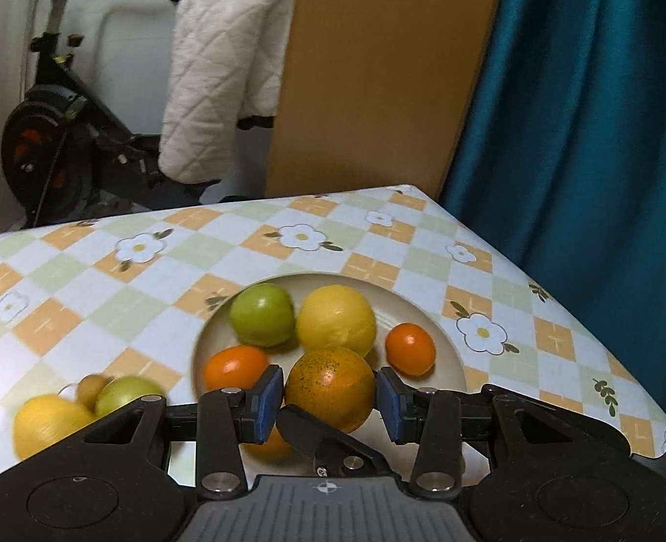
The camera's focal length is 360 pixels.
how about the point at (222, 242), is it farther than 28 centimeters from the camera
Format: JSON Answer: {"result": true}
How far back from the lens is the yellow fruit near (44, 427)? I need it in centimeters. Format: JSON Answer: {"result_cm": 13.3}
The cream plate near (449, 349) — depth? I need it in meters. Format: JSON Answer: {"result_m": 0.273}
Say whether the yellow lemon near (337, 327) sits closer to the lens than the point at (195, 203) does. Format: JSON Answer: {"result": true}
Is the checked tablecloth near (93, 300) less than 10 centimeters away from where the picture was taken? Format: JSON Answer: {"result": false}
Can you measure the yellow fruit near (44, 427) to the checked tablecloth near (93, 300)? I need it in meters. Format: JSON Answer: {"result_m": 0.165}
